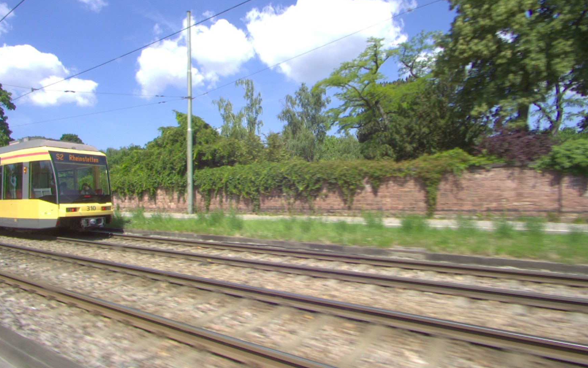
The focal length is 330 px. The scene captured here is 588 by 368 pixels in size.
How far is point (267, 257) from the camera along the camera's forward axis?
8.06m

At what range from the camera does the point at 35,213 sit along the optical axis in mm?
11114

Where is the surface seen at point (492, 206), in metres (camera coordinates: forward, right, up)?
(13.04, 7.64, -0.82)

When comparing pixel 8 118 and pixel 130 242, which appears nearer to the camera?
pixel 130 242

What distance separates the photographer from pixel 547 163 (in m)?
12.1

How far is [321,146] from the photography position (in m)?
37.8

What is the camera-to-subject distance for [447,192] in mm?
13766

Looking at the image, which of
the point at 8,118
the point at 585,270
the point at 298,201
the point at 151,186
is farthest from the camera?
the point at 8,118

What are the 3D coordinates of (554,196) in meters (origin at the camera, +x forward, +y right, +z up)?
(12.18, 9.31, -0.42)

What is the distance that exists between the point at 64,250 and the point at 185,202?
1172 centimetres

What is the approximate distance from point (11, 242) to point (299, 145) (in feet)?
93.6

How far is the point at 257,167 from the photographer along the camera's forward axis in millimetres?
18229

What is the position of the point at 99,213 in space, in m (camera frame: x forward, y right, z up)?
(11.32, -6.75, -0.98)

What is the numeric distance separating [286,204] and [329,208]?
241 centimetres

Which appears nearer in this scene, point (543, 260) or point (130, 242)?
point (543, 260)

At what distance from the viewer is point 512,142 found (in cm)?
1284

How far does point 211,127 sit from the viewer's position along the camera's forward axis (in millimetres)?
22709

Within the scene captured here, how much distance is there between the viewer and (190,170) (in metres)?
19.8

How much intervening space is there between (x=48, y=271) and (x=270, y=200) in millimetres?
11811

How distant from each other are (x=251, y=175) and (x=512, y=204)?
38.9 ft

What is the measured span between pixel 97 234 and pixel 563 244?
47.4ft

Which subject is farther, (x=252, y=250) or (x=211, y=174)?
(x=211, y=174)

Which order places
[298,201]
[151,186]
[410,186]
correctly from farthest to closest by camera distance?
[151,186], [298,201], [410,186]
